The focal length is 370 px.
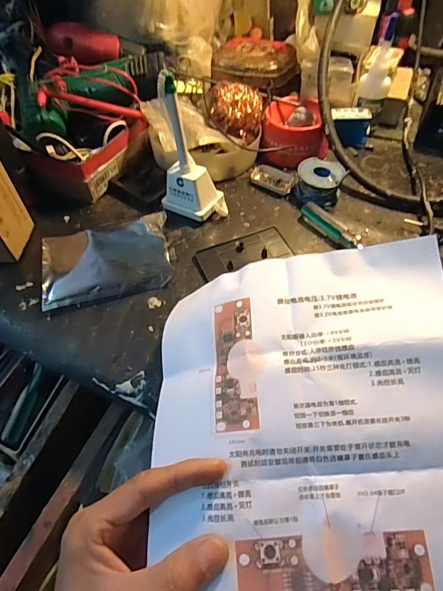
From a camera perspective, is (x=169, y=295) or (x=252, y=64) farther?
(x=252, y=64)

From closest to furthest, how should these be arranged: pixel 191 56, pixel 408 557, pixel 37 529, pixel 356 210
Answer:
pixel 408 557 → pixel 37 529 → pixel 356 210 → pixel 191 56

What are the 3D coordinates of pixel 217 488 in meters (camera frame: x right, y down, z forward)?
(-0.003, 0.116, 0.225)

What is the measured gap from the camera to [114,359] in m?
0.324

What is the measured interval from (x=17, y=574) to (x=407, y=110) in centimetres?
65.9

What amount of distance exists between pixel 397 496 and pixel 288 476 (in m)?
0.062

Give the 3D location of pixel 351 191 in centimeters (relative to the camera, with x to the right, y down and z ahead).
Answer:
(15.3, -12.3, 44.3)

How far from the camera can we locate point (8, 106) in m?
0.456

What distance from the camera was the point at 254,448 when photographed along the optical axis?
0.228 metres

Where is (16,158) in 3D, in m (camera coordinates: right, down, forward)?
(-0.226, -0.150, 0.413)

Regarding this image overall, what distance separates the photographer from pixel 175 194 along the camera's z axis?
0.408m

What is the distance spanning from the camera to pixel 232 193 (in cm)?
44.2

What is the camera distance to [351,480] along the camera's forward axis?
0.721 feet

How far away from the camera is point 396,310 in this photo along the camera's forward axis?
0.249 metres

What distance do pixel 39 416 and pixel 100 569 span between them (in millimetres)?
212

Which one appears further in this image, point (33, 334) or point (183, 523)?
point (33, 334)

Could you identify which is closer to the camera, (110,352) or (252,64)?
(110,352)

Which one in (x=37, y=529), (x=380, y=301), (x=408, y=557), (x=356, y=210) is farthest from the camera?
(x=356, y=210)

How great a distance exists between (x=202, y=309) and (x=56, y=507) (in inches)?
8.50

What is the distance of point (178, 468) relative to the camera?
221 mm

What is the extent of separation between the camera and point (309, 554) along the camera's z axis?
20.9 cm

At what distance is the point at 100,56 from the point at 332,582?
0.545m

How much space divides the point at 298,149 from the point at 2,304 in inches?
14.47
